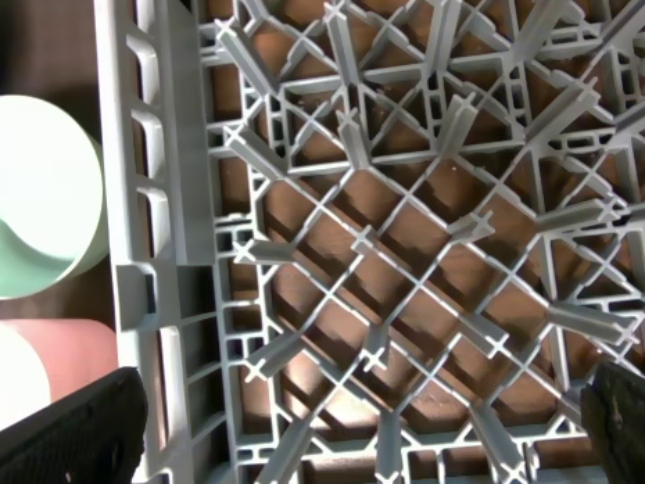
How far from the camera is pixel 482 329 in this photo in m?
0.248

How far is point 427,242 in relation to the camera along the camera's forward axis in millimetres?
279

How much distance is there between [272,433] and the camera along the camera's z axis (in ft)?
0.946

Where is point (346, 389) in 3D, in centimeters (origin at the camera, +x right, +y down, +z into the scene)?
(1.5, 9.0, 27.7)

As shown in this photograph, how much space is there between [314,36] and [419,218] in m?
0.135

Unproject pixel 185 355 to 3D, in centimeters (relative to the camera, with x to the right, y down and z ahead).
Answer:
(-7.3, 6.1, 25.0)

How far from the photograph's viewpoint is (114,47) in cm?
21.4

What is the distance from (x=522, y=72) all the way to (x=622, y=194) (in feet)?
0.315

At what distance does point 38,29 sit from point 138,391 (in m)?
0.336

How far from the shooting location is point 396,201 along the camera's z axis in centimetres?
28.3

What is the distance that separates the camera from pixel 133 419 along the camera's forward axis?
0.315 ft

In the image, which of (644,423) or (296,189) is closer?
(644,423)

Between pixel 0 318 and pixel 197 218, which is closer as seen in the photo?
pixel 197 218

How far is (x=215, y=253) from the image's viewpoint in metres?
0.288

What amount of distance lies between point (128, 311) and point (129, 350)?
0.057 ft

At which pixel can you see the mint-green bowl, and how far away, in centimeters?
[10, 200], 32.0 centimeters

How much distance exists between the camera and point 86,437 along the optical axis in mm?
82

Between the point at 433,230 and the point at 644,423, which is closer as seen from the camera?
the point at 644,423
